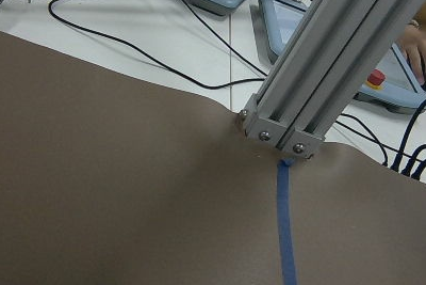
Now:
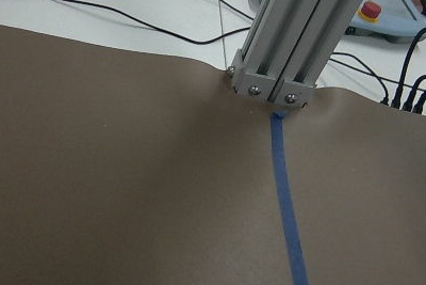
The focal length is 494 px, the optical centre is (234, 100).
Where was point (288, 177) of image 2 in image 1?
[290, 225]
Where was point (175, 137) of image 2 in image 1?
[183, 171]
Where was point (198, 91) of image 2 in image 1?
[210, 129]
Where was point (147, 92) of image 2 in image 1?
[160, 124]
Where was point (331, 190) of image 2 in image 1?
[331, 244]
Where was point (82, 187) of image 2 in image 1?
[90, 208]
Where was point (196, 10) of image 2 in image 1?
[207, 55]
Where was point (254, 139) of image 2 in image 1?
[259, 183]
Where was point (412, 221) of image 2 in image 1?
out of view
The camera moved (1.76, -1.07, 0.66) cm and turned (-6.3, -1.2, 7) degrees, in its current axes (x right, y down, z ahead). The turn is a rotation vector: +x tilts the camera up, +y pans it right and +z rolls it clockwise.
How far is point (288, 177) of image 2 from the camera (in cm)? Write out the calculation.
Same point in image 1: (290, 225)
Lens distortion: small
With the camera's turn undone = (290, 225) rotated by (6.3, 1.2, -7) degrees = (311, 161)
Parallax in x = 311 - 288 = 23 px
Pixels from centre = 311 - 234 = 77 px
Depth = (focal length * move right - pixels from centre * move ahead) / parallax = (494 * 1.76 - 77 * 0.66) / 23 = (869.44 - 50.82) / 23 = 818.62 / 23 = 35.6 cm
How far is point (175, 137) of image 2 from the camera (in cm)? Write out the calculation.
Same point in image 1: (183, 171)
Lens distortion: small
With the camera's turn undone = (183, 171) rotated by (6.3, 1.2, -7) degrees = (200, 121)
Parallax in x = 200 - 175 = 25 px
Pixels from centre = 200 - 234 = -34 px
Depth = (focal length * move right - pixels from centre * move ahead) / parallax = (494 * 1.76 - (-34) * 0.66) / 25 = (869.44 - (-22.44)) / 25 = 891.88 / 25 = 35.7 cm
